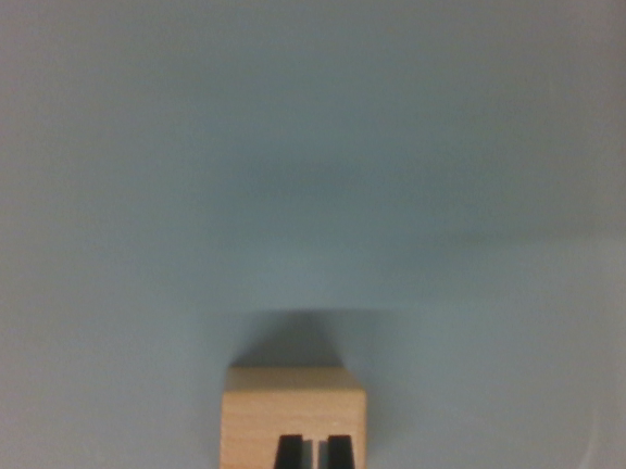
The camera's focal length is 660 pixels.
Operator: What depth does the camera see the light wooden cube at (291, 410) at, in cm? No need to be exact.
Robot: 20 centimeters or so.
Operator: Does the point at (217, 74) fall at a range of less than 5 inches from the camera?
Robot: No.
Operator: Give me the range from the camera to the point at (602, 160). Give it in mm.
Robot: 261 millimeters or so.
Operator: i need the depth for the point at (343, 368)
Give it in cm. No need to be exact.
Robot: It's 24 centimeters away.
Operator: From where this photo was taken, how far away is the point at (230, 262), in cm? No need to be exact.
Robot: 24 centimeters.
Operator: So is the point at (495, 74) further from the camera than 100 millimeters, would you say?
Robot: Yes.
